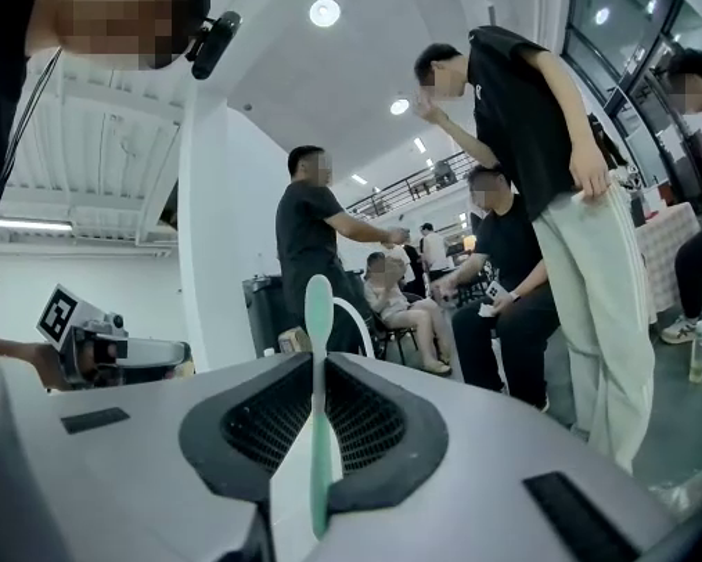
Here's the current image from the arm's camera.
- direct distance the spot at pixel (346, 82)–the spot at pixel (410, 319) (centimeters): 524
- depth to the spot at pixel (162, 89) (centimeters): 78
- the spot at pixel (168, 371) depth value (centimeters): 17
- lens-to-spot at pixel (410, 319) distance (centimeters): 172
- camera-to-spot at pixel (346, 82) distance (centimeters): 359
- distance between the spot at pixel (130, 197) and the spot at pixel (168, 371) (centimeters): 331
